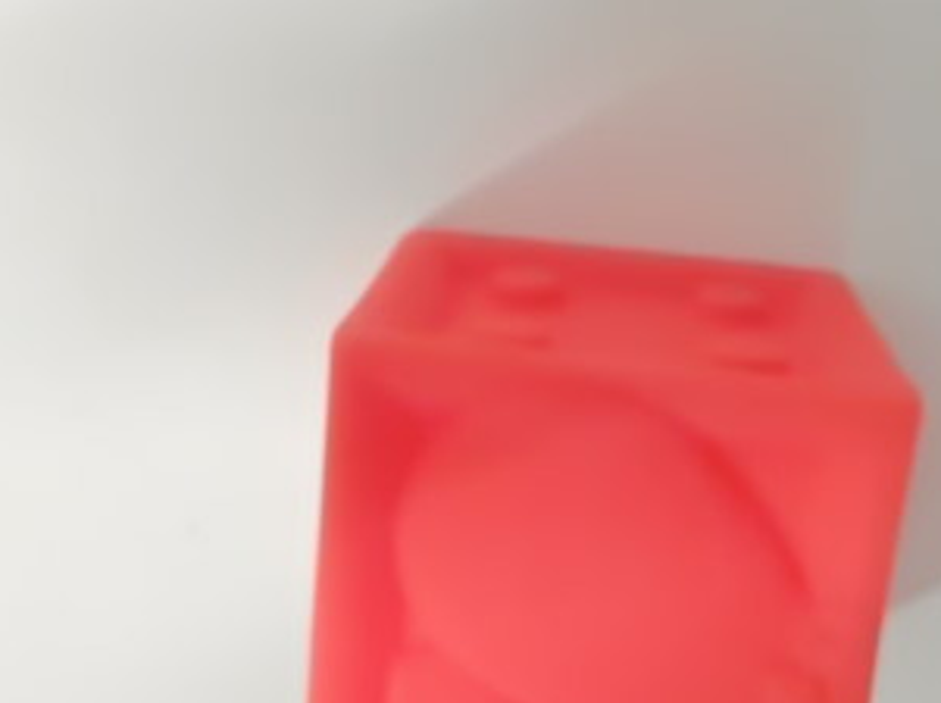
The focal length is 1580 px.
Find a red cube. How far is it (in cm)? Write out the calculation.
Position in the image: (617, 501)
Edges: (323, 533), (886, 590)
Span in the image = √((886 − 323)² + (590 − 533)²) = 566 px
True span ≈ 5.3 cm
Depth = focal length × true span ÷ span in the image = 1580 × 5.3 ÷ 566 = 14.8 cm
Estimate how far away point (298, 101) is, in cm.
18.3
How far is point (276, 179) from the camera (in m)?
0.186
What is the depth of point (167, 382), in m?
0.193
